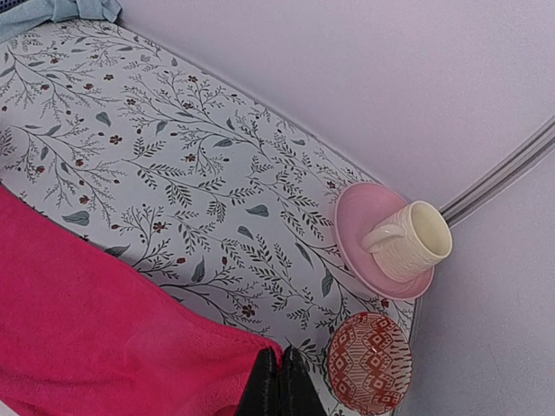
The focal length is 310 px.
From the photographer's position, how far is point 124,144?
1.204 ft

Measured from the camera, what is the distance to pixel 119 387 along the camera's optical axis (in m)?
0.22

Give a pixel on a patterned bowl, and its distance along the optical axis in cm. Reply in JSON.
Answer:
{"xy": [368, 364], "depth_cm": 32.9}

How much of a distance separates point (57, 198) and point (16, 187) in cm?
6.0

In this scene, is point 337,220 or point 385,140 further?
point 385,140

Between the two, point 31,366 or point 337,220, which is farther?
point 337,220

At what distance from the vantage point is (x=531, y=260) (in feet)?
1.02

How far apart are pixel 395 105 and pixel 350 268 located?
0.886 ft

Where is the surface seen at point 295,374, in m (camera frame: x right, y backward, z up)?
(0.005, -0.074, -0.045)

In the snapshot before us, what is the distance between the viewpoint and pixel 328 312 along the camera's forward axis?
14.27 inches

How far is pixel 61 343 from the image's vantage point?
0.717 ft

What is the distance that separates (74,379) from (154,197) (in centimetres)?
22.4

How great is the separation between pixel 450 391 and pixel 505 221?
10.71 inches

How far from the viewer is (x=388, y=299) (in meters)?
0.41

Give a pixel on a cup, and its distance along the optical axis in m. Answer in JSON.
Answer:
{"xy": [410, 241], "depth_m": 0.373}

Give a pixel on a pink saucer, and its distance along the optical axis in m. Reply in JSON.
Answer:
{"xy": [365, 219], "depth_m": 0.464}

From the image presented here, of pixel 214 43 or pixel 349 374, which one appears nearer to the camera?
pixel 349 374

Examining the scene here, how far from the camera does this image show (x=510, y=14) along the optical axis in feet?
0.90

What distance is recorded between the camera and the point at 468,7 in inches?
11.79

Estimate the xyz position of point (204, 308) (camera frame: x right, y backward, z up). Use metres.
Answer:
(-0.077, -0.306, -0.106)
